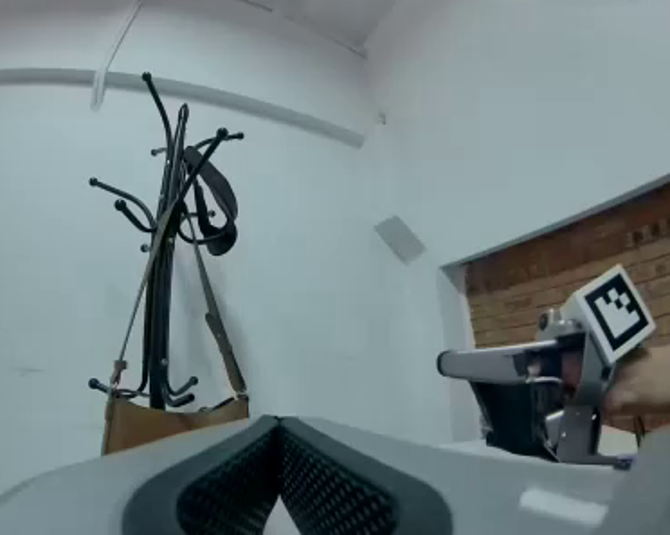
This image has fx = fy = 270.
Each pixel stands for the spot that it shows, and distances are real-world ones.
Report the point-to-point distance between the point at x=310, y=440 and the point at x=294, y=89. I'd say 1.527 m.
Work out whether the point at x=200, y=101 or the point at x=298, y=483 is the more distant one. The point at x=200, y=101 is more distant.
Can you see whether the point at x=310, y=440 or the point at x=418, y=283 is farther from the camera? Looks like the point at x=418, y=283.
I need to know which is nearer the camera, the point at x=294, y=244 or the point at x=407, y=254. Going with the point at x=294, y=244.
